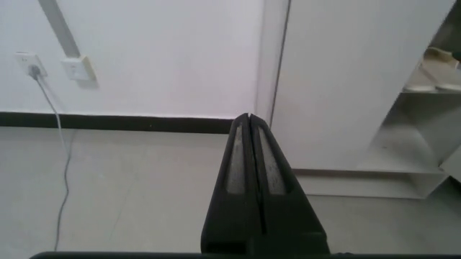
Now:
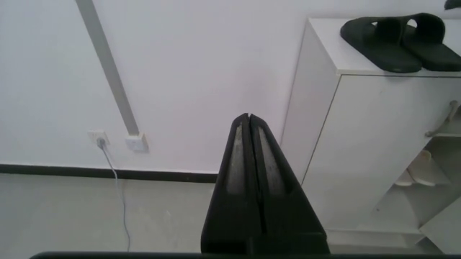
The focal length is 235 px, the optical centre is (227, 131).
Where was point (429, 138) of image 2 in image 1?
out of view
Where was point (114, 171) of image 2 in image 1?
[58, 117]
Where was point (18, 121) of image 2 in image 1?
out of view
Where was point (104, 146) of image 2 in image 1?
[39, 77]
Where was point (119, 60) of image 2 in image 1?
out of view
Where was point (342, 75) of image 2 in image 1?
out of view
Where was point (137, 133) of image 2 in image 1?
[77, 55]
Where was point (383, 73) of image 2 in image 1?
out of view
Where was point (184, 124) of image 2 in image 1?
[134, 37]
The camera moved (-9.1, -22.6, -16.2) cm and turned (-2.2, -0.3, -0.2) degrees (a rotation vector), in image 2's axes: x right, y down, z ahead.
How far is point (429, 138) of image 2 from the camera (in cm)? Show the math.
In image 1: out of view, so can't triangulate
Depth by eye ≈ 41.5 cm
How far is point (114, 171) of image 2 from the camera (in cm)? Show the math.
In image 1: (58, 117)
Lens distortion: small
Corrected for the turn = (58, 117) rotated by (2.2, 0.3, 0.2) degrees = (59, 107)
Disparity in y = 107 - 171 = -64 px
Pixels from centre = 107 - 131 = -24 px
Depth = (focal length · move down - pixels from centre · move ahead) / disparity = (235 · (-22.6) - (-24) · (-16.2)) / (-64) = (-5311 - 388.8) / (-64) = -5699.8 / (-64) = 89.1 cm
